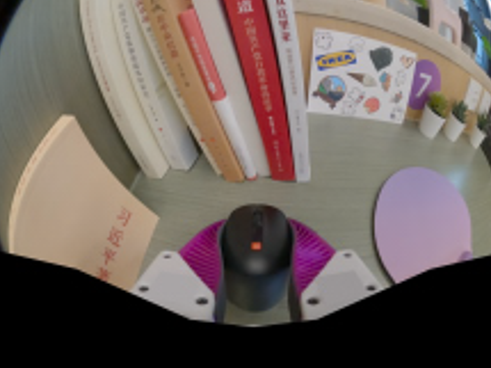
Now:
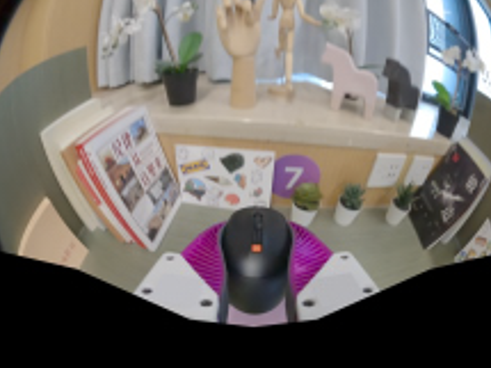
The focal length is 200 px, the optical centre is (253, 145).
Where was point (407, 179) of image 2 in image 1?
[480, 108]
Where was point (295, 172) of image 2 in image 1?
[426, 80]
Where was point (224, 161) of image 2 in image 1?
[374, 55]
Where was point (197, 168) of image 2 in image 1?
[340, 61]
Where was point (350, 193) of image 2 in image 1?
[460, 107]
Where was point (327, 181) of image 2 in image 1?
[443, 95]
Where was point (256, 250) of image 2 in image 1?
moved
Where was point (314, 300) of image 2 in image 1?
on the gripper
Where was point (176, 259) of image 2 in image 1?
on the gripper
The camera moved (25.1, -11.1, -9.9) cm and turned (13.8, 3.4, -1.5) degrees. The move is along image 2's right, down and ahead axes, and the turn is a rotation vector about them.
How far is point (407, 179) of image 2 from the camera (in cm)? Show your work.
Match in image 1: (480, 108)
Lens distortion: too large to triangulate
Depth: about 38.7 cm
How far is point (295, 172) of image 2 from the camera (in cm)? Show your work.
Match in image 1: (426, 80)
Lens distortion: too large to triangulate
Depth: about 41.4 cm
